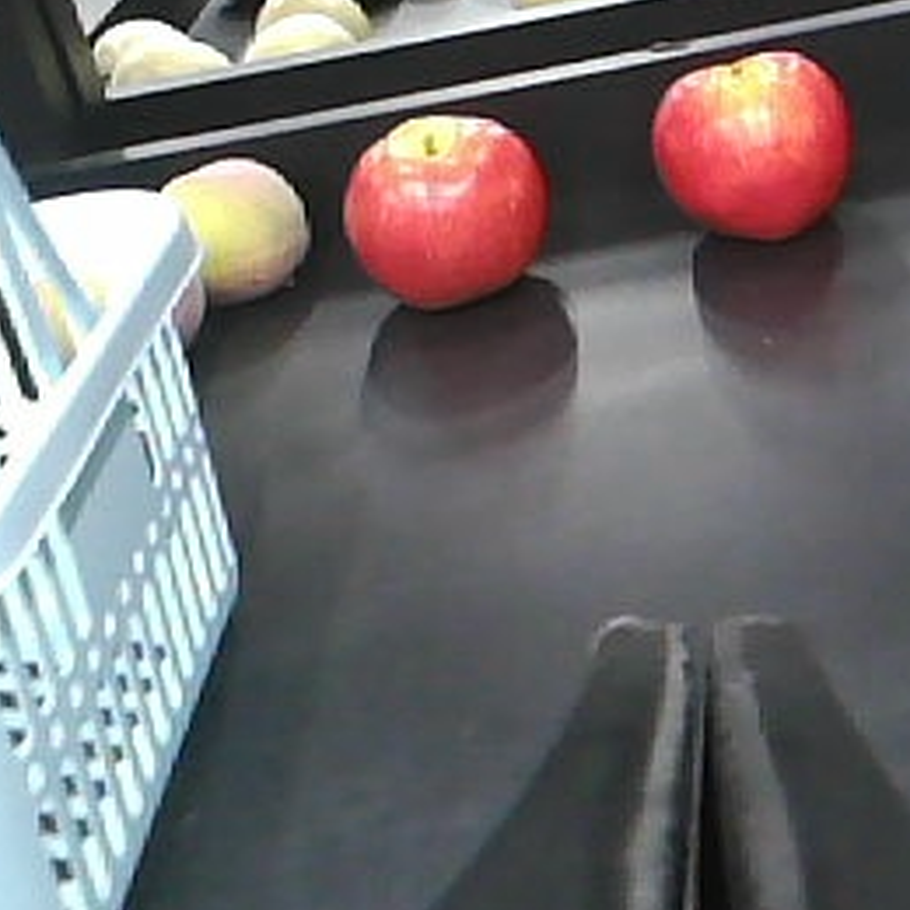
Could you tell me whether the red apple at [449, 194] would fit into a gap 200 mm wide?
Yep.
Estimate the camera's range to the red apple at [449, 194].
The distance between the lens and the red apple at [449, 194] is 0.815 m.
